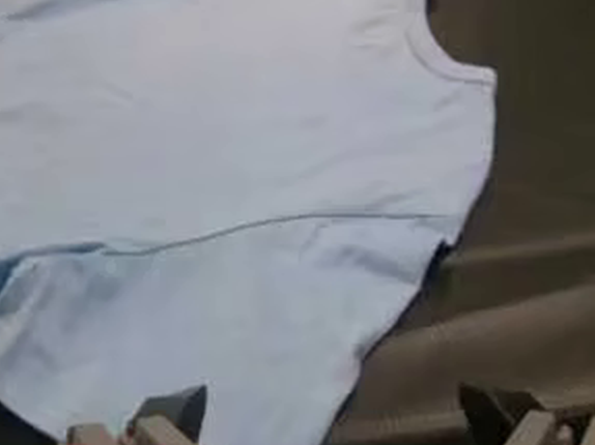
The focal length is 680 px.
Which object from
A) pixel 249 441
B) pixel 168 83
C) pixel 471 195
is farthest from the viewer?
pixel 168 83

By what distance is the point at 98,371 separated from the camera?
0.289 meters

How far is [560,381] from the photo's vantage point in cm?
25.5

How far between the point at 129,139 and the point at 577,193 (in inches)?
10.61

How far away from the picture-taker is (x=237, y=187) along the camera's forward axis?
15.06 inches

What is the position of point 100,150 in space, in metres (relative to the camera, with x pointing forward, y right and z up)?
(0.431, -0.125, 0.046)

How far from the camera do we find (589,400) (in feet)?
0.811

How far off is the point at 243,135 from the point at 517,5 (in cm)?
25.9

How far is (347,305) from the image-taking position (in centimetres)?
29.9

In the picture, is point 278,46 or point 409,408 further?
point 278,46

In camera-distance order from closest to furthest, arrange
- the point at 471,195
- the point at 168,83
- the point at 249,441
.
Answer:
the point at 249,441
the point at 471,195
the point at 168,83

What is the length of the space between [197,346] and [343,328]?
0.063 m

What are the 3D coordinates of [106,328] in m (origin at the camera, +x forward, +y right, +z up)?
(0.308, -0.086, -0.048)

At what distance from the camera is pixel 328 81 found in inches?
18.31

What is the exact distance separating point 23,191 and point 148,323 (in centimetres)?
14.8

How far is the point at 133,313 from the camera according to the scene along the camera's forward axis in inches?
12.37

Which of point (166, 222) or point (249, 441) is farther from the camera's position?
point (166, 222)

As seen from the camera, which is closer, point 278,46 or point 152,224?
point 152,224

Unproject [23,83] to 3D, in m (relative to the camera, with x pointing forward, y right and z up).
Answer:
(0.521, -0.209, 0.106)

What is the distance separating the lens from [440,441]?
245 mm

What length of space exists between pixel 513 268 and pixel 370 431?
0.357ft

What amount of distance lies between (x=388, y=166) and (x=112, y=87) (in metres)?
0.227

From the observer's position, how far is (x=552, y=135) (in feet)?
1.273
